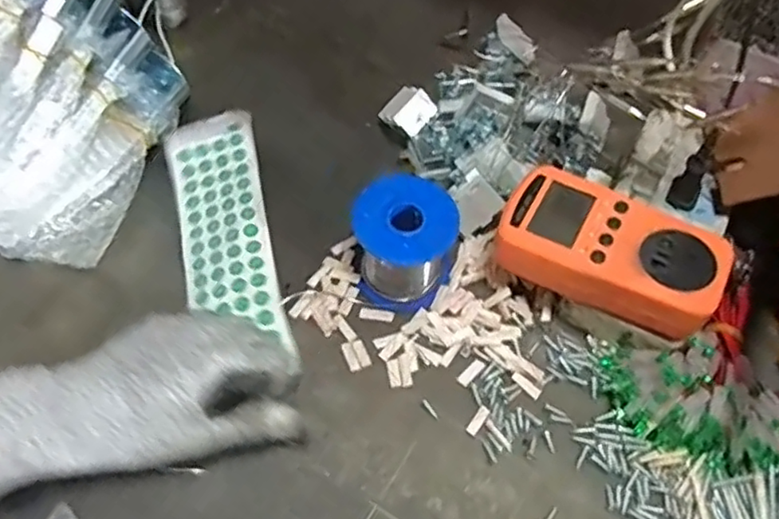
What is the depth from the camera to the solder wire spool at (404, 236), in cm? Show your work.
Edge pixels: (404, 173), (404, 315)
Real size parallel to the image plane ≈ 9.1 cm
Size in pixels = 315 - 173 = 142 px
Focal length ≈ 630 px
Distance = focal length · real size / size in pixels = 630 · 9.1 / 142 = 40.4 cm
